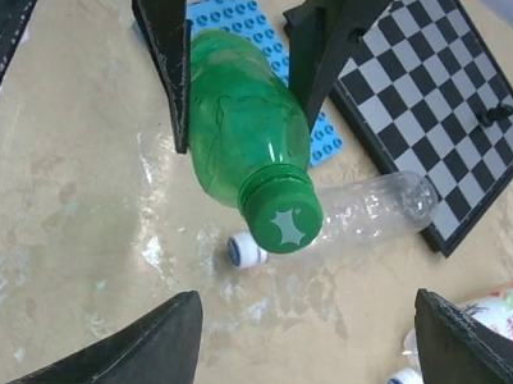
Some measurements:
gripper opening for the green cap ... 0.028 m
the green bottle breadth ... 0.056 m
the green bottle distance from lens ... 0.213 m
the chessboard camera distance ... 0.607 m
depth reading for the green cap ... 0.189 m
